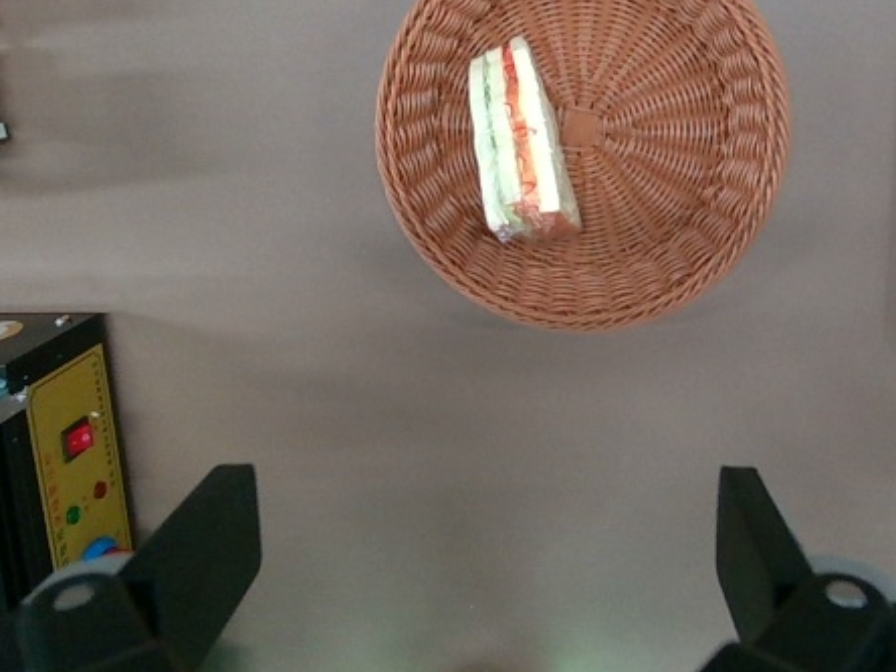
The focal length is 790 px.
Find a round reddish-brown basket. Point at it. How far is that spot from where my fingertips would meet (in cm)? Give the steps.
Where the fingertips would meet: at (494, 479), depth ≈ 16.3 cm
Round reddish-brown basket: at (660, 67), depth ≈ 57.9 cm
Forward = object depth − fingertip depth = 57.9 − 16.3 = 41.6 cm
Right of the fingertips ≈ 9.2 cm
Down from the fingertips ≈ -17.1 cm
Distance = √(forward² + right² + down²) = √(41.6² + 9.2² + (-17.1)²) = 45.9 cm
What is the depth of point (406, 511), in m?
0.69
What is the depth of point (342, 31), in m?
0.60
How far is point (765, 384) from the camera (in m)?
0.65
